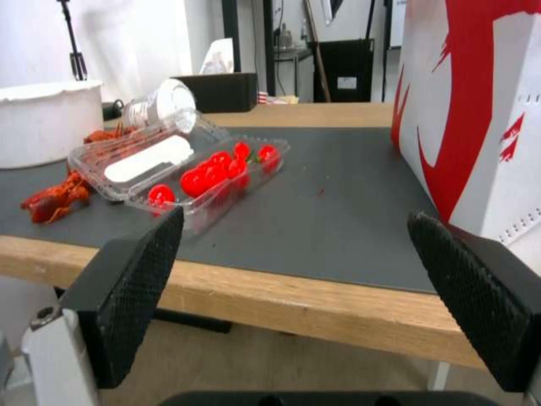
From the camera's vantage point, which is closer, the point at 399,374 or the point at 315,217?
the point at 315,217

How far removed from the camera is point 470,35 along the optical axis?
0.19 m

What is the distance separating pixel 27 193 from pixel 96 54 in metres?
0.70

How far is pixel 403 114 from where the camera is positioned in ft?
1.15

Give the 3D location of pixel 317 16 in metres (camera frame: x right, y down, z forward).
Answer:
(0.431, -1.312, 2.542)

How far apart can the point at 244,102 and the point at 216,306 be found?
61.8 cm

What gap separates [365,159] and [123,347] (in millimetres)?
384

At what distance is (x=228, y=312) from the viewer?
0.21 metres

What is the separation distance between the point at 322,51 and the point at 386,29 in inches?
23.28

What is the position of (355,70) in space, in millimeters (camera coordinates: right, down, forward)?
(787, -936, 2544)

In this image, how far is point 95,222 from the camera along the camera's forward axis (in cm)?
31.2

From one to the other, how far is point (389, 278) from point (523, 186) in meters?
0.09

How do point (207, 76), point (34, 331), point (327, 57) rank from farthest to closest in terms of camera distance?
point (327, 57), point (207, 76), point (34, 331)

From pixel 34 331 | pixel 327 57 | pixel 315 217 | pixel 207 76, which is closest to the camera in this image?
pixel 34 331

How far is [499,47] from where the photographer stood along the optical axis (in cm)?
16.8

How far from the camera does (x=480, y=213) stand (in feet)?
0.60

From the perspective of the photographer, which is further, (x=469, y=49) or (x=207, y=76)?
(x=207, y=76)

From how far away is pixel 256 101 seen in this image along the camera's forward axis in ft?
2.69

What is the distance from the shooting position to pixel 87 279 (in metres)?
0.08

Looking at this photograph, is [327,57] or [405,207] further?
[327,57]

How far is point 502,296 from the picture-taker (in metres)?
0.07

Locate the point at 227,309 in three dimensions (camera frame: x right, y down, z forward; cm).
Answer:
(-3.3, 5.9, 20.6)

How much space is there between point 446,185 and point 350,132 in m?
0.30
